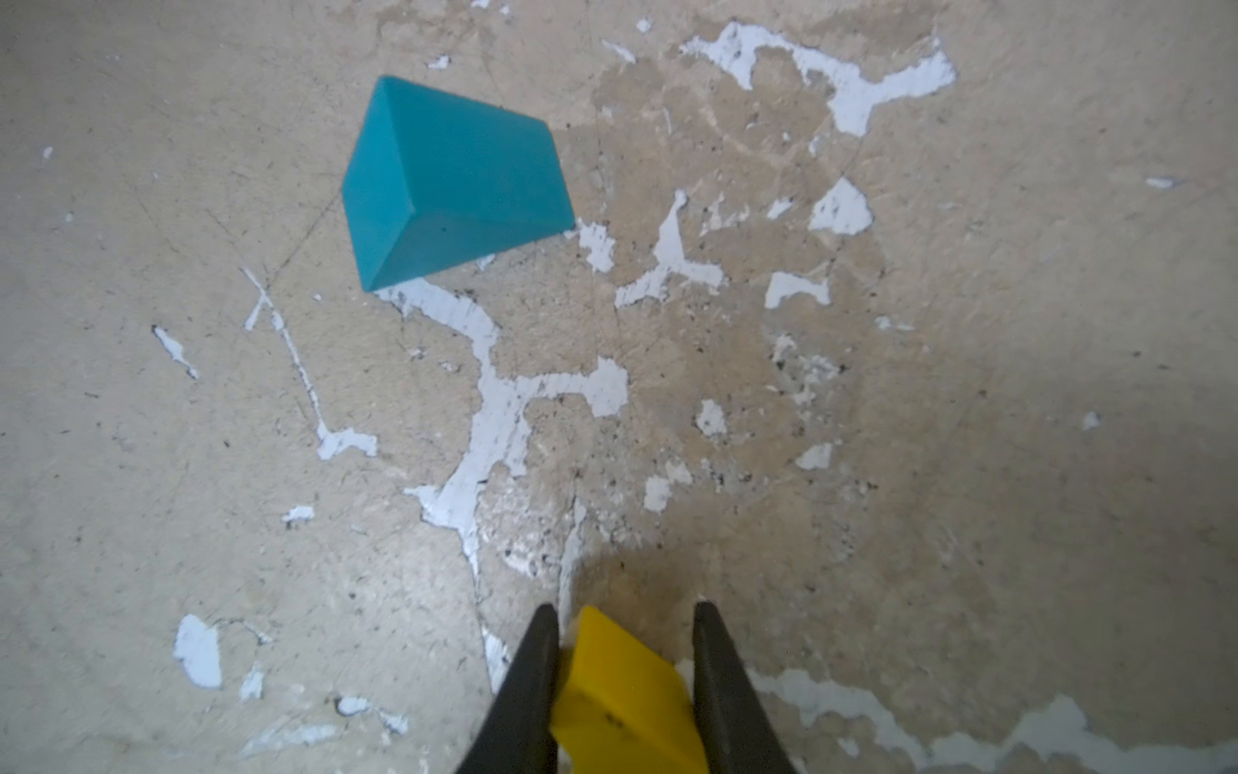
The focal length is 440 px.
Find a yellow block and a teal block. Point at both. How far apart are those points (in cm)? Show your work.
Yellow block: at (621, 713), depth ≈ 7.5 cm
Teal block: at (453, 178), depth ≈ 9.3 cm
Gap in the image plane ≈ 10.1 cm
Depth gap = 9.3 − 7.5 = 1.8 cm
Distance = √(gap in the image plane² + depth gap²) = √(10.1² + 1.8²) = 10.3 cm
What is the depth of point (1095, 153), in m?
0.110
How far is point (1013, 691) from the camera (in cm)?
9.9
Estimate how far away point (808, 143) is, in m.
0.113
